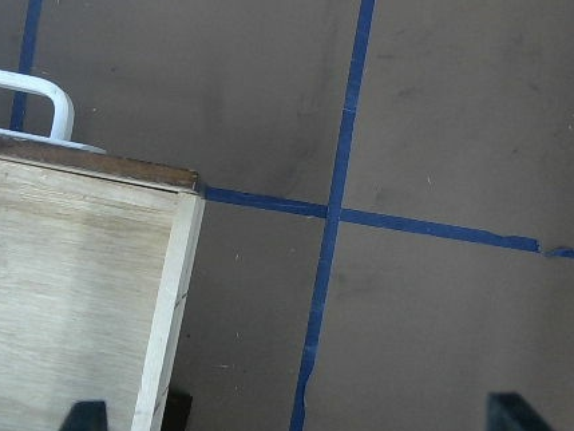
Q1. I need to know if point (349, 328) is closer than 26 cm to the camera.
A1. Nope.

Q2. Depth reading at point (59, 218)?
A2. 34.6 cm.

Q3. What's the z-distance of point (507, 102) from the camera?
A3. 46.6 cm.

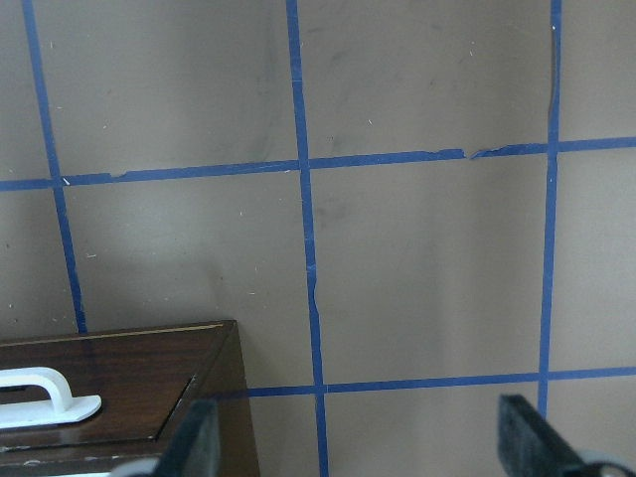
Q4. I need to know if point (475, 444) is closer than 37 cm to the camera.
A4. Nope.

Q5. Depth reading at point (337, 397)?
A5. 50.1 cm.

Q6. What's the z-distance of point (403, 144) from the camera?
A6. 44.3 cm.

